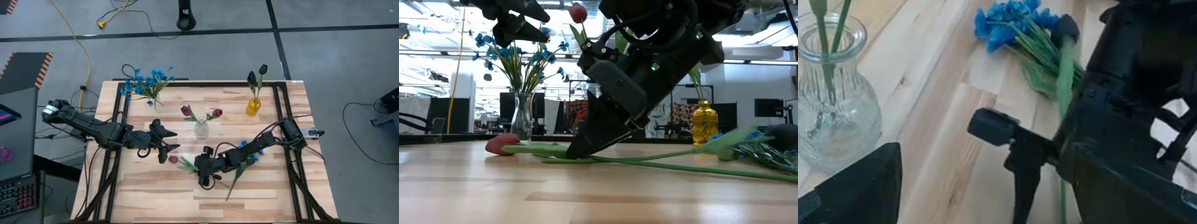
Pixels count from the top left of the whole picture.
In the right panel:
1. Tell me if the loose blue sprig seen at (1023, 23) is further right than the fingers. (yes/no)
Yes
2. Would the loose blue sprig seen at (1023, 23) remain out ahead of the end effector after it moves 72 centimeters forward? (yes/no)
No
